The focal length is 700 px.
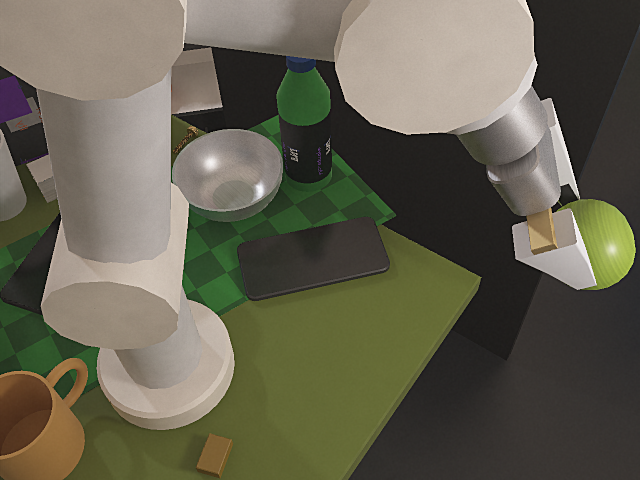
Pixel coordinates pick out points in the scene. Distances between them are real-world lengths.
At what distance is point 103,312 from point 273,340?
239 mm

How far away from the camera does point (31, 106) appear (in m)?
0.816

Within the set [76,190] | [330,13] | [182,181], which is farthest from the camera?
[182,181]

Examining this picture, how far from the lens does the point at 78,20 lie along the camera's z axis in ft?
1.007

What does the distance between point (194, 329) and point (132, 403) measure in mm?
89

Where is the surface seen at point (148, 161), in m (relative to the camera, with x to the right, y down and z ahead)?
(-0.103, -0.047, 0.418)

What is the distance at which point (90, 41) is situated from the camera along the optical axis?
316 mm

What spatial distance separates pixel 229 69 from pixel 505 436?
2.915 feet

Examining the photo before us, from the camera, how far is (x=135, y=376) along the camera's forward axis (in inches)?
24.86

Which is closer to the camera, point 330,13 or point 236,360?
point 330,13

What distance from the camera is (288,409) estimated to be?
66.4cm

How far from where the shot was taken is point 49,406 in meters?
0.661

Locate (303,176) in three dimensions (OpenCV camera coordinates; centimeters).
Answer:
(-1.9, -7.3, 80.5)

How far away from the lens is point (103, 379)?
65.0 cm

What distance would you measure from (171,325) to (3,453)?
0.837 ft

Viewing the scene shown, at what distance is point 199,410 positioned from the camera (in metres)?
0.645

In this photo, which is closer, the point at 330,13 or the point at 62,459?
the point at 330,13
